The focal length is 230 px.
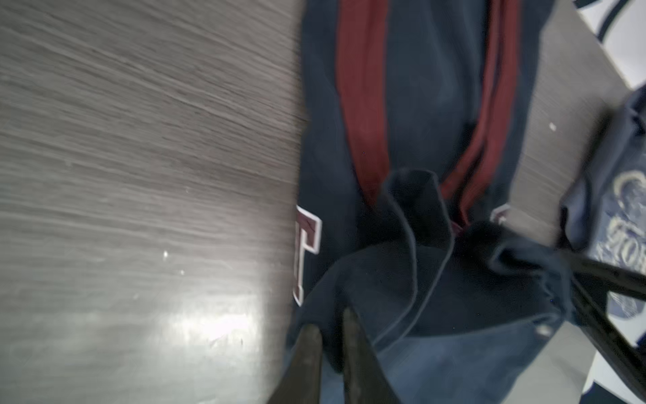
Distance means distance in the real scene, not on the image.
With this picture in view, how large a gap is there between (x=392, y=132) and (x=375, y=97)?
0.03 meters

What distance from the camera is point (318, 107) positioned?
13.6cm

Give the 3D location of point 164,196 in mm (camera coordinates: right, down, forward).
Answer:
(-85, 1, 117)

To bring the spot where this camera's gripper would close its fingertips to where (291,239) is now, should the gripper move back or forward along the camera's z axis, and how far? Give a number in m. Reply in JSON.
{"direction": "forward", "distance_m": 0.054}

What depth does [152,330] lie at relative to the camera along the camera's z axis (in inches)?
4.90

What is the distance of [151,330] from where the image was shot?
0.12 meters

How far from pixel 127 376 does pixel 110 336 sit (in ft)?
0.08

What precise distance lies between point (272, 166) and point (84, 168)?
0.08 meters

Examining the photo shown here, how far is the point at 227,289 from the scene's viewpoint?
13.7 centimetres

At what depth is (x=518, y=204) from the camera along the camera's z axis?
24.4 centimetres

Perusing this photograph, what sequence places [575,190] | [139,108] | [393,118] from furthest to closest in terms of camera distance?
[575,190]
[393,118]
[139,108]

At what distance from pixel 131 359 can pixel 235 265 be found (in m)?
0.07

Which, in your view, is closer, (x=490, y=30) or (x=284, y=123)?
(x=284, y=123)

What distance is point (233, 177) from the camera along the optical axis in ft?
0.42

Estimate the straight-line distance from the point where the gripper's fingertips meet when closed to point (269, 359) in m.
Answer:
0.09

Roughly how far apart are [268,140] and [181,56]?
0.06 meters

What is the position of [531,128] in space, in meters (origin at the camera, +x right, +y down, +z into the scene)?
(0.209, -0.064, 0.233)

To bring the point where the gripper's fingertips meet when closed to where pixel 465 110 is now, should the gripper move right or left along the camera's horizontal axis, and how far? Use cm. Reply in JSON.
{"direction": "right", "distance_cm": 11.1}

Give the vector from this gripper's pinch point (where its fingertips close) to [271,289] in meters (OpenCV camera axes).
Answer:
(-0.037, 0.007, 0.054)

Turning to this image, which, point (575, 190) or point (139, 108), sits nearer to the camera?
point (139, 108)

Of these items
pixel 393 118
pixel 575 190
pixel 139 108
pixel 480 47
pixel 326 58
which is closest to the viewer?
pixel 139 108

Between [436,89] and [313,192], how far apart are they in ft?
0.38

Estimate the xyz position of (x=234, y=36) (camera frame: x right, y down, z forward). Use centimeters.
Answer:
(-5.0, -7.7, 11.8)

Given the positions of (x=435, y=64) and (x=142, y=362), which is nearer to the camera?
(x=142, y=362)

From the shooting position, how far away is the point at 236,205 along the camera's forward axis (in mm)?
131

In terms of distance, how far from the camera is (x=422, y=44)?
15.6 centimetres

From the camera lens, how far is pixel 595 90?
276 mm
